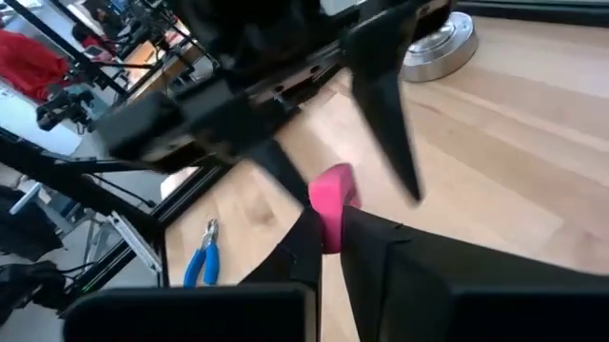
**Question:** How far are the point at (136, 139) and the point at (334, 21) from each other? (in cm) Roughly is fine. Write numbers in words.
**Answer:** eleven centimetres

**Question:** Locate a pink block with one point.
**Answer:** (332, 200)

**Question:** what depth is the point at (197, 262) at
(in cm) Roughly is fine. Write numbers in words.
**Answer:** fifty-one centimetres

